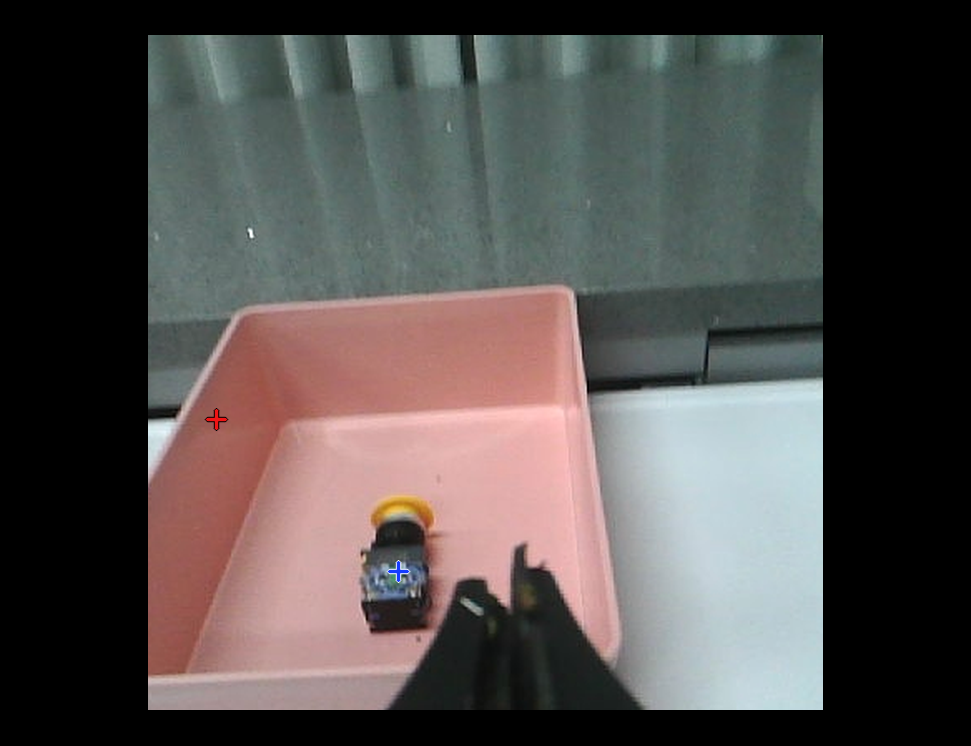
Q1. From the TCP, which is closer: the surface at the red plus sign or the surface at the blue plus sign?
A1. surface at the blue plus sign

